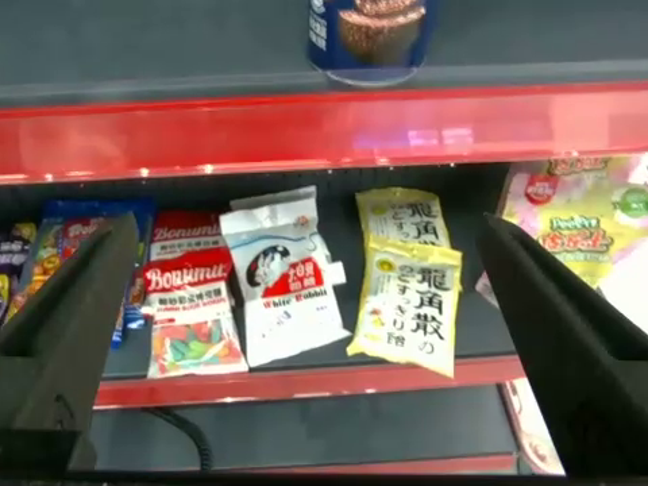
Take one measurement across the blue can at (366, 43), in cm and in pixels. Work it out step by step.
True size ≈ 6.2 cm
Edges: (307, 43), (428, 43)
Size in the image = 428 − 307 = 121 px
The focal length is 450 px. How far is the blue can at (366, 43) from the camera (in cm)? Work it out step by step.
Distance = focal length × true size / size in the image = 450 × 6.2 / 121 = 23.1 cm
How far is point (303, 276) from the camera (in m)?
0.604
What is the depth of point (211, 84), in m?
0.234
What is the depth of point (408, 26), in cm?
21.0
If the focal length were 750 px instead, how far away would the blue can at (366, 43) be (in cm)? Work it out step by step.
Distance = focal length × true size / size in the image = 750 × 6.2 / 121 = 38.4 cm
